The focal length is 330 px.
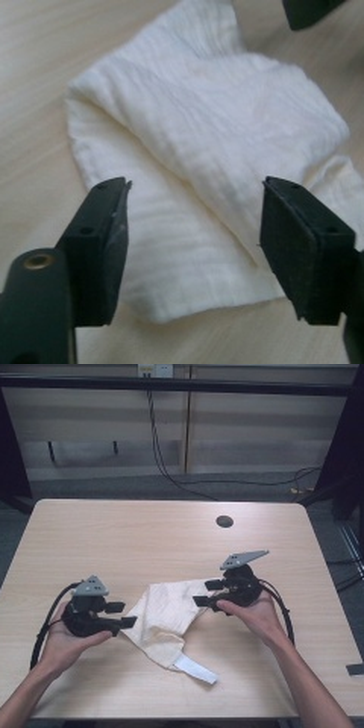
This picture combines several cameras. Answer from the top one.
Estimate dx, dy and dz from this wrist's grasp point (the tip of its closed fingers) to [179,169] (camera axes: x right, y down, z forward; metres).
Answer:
(-0.005, -0.013, 0.036)

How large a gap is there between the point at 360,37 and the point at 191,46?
18.1 centimetres

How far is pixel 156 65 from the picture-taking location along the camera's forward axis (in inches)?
8.08

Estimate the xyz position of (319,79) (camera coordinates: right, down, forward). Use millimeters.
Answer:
(107, -80, 264)

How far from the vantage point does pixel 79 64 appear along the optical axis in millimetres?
218

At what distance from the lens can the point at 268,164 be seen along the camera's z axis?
147mm

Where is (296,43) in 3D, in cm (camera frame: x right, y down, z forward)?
(9.7, -11.9, 28.6)

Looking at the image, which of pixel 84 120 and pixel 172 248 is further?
pixel 84 120

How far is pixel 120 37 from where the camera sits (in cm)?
24.3

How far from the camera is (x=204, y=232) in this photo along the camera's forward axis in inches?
6.20

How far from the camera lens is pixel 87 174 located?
171 mm

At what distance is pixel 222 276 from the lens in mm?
152

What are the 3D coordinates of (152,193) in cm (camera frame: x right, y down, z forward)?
(-1.5, 0.6, 16.5)

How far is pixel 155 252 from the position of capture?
0.496 feet

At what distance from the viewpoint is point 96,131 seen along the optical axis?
181 millimetres

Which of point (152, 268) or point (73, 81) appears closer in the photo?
point (152, 268)

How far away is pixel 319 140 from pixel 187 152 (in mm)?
66

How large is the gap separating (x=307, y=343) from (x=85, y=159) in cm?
14.1

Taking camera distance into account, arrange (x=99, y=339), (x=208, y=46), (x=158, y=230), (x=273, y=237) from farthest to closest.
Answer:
1. (x=208, y=46)
2. (x=158, y=230)
3. (x=99, y=339)
4. (x=273, y=237)

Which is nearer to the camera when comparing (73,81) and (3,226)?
(3,226)

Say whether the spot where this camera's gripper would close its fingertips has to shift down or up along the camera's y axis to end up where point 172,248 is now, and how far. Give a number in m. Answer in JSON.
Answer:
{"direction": "down", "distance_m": 0.023}

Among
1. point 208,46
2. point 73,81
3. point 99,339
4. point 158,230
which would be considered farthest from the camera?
point 208,46

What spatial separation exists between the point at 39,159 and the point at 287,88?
144 millimetres

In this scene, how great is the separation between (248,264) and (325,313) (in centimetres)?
8.2

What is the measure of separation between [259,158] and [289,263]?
6.8cm

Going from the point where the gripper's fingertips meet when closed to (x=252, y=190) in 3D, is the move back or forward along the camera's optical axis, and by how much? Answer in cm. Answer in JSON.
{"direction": "forward", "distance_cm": 2.9}

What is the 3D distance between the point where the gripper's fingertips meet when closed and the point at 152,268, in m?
0.049
